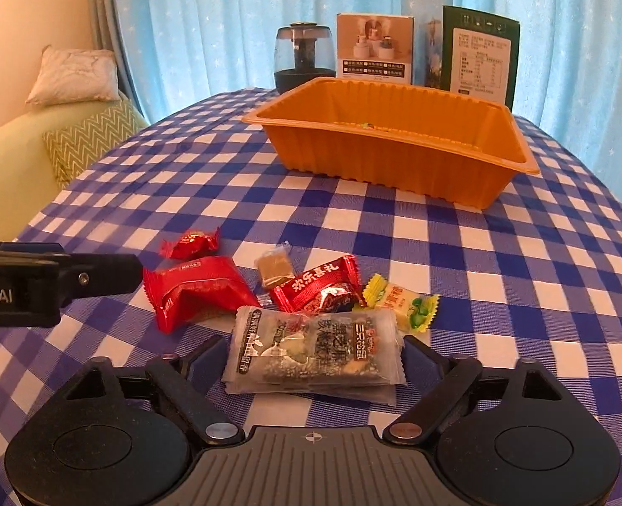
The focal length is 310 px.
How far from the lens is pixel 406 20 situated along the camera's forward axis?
0.40 m

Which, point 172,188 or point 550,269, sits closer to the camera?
point 550,269

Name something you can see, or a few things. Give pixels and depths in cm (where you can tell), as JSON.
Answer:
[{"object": "clear packet", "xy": [314, 354]}, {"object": "orange tray", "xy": [398, 159], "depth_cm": 25.4}]

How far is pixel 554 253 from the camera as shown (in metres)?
0.21

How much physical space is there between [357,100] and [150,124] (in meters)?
1.26

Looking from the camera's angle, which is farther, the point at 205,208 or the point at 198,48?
the point at 198,48

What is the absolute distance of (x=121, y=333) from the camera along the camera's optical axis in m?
0.17

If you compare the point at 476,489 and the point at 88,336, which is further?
the point at 88,336

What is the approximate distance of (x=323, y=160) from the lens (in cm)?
29.4

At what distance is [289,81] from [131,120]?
2.911 feet

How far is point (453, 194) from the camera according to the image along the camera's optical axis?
0.854ft

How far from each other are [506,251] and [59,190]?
4.547 feet

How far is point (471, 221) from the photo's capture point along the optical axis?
0.800 feet

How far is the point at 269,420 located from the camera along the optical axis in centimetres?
12.9

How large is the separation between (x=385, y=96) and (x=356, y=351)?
14.36 inches

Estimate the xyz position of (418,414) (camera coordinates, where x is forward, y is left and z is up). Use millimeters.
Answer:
(60, -24, -36)

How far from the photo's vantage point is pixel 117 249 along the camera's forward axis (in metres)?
0.24

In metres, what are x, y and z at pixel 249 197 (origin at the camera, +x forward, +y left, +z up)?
(0.286, 0.057, 0.052)
